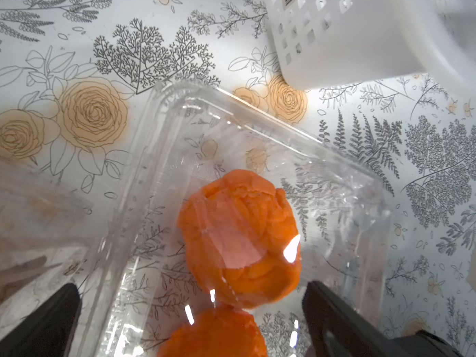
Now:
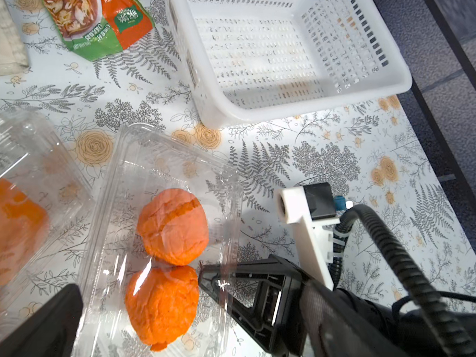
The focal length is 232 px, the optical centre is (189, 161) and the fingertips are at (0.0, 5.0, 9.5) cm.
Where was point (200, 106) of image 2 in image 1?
[285, 48]
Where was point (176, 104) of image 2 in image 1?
[239, 38]
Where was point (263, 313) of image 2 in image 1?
out of view
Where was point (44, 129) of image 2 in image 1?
out of view
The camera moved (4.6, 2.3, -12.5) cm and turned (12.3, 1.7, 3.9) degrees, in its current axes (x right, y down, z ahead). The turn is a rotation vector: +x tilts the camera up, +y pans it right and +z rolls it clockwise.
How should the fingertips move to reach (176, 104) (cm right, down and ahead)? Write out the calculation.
In image 1: (239, 38)
Lens distortion: small
With the camera's turn undone = (239, 38) rotated by (-12.3, -1.7, -3.9) degrees = (222, 94)
Shift in x = 222 − 176 = 46 px
Pixels from centre = 222 − 189 = 33 px
Depth = (focal length × move right − pixels from centre × move ahead) / shift = (232 × 4.6 − 33 × (-12.5)) / 46 = (1067.2 − (-412.5)) / 46 = 1479.7 / 46 = 32.2 cm
Right of the camera ≈ -1.7 cm
Down from the camera ≈ -7.4 cm
From the fingertips = (right, down, depth) − fingertips = (-1.7, -7.4, 32.2) − (0.0, 5.0, 9.5) = (-1.7, -12.4, 22.7) cm
Between the fingers? no
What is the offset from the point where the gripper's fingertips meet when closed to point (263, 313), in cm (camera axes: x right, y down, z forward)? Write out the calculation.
In image 1: out of view, so can't triangulate
Depth by eye ≈ 20.0 cm
Right of the camera ≈ 6.4 cm
Down from the camera ≈ 12.4 cm
From the fingertips = (right, down, depth) − fingertips = (6.4, 12.4, 20.0) − (0.0, 5.0, 9.5) = (6.4, 7.4, 10.5) cm
Between the fingers? no
